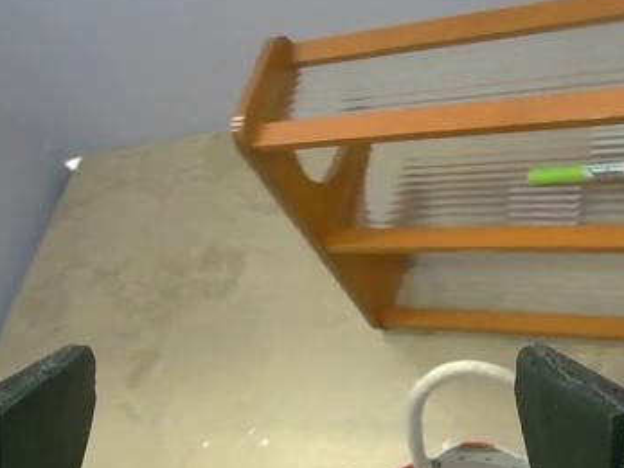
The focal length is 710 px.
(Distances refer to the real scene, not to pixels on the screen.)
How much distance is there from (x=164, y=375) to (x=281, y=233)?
0.722 feet

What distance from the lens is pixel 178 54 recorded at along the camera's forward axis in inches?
37.99

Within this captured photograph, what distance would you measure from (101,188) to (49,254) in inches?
5.07

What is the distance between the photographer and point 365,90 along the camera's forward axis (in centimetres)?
51.3

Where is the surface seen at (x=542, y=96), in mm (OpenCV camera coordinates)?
(137, -82, 427)

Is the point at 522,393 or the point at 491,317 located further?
the point at 491,317

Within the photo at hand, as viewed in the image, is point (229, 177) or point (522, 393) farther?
point (229, 177)

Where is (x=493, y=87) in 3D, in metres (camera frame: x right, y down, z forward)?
(0.121, -0.097, 0.478)

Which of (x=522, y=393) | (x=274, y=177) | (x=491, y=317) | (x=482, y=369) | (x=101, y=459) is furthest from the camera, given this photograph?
(x=101, y=459)

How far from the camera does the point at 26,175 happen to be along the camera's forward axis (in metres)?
1.127

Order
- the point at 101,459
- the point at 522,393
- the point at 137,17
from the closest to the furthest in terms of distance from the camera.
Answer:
the point at 522,393, the point at 101,459, the point at 137,17

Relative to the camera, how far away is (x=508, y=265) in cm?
71.0

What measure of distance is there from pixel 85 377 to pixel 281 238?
72.2 cm

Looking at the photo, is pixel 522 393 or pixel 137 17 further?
pixel 137 17

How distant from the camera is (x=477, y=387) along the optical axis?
64.5 cm

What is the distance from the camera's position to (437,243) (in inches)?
22.02

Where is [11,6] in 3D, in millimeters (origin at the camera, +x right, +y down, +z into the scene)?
(-400, -302, 955)

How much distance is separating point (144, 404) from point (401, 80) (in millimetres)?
497

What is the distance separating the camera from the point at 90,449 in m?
0.798

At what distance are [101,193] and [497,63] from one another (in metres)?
0.754

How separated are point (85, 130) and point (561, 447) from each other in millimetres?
1112

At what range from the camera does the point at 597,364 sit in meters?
0.611

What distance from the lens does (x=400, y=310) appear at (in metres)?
0.710
